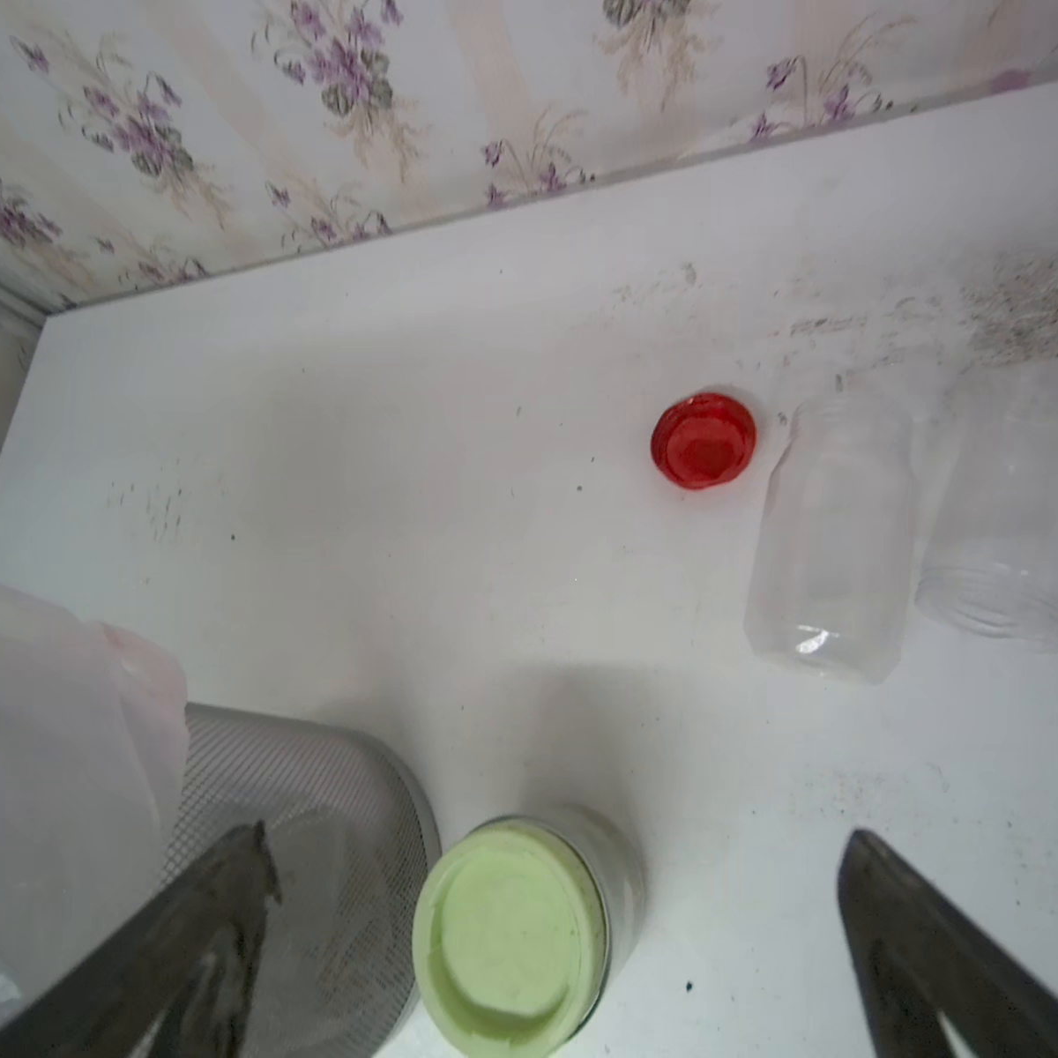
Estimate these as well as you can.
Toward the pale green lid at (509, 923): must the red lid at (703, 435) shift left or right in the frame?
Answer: Left.
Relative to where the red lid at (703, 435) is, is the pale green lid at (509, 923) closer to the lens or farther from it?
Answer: Closer.
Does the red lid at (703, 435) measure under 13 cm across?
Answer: Yes.
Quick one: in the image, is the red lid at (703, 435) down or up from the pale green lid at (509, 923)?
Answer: Up.
